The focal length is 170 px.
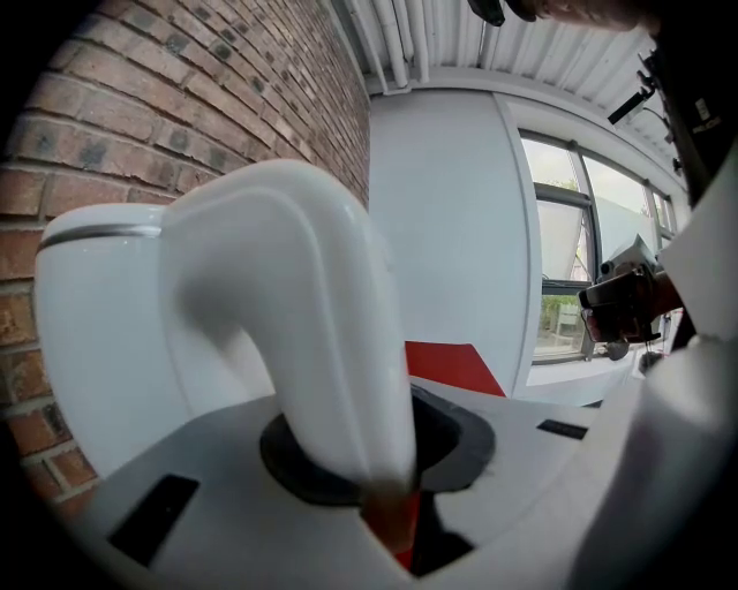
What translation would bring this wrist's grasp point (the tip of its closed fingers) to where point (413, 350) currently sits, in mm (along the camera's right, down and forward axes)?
(209, 250, 746)

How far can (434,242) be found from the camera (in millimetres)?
1010

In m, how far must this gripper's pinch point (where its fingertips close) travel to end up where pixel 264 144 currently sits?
0.48

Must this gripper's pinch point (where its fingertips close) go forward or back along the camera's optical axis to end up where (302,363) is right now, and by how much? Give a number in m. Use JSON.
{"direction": "back", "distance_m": 0.054}

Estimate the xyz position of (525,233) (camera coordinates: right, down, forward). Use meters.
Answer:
(0.979, -0.375, 0.862)

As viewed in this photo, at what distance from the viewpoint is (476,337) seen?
975mm

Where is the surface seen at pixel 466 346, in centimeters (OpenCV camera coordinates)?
(53.7, 30.6, 88.8)

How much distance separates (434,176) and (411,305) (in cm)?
85.9

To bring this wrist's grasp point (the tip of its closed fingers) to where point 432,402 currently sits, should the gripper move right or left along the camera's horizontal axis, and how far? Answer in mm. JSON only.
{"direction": "right", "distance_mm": 19}

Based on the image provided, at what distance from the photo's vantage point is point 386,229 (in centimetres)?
107.2

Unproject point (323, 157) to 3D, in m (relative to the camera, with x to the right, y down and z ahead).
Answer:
(-0.168, -0.477, 0.512)

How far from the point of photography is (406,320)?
1.08m

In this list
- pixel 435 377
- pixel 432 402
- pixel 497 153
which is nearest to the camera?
pixel 432 402

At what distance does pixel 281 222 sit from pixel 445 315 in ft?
3.58

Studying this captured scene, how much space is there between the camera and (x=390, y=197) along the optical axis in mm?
1051

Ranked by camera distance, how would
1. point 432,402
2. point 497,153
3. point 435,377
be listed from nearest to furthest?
1. point 432,402
2. point 435,377
3. point 497,153

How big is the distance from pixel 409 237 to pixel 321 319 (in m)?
1.08

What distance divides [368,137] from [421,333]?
1.41 m

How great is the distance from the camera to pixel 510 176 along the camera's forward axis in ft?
2.79

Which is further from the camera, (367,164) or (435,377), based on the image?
(367,164)

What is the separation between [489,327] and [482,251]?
18.67 inches

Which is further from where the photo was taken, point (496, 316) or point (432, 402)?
point (496, 316)

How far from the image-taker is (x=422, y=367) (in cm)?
68.6

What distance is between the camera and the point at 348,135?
0.69 meters

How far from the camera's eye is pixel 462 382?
550 millimetres

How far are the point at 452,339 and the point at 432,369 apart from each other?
43.4cm
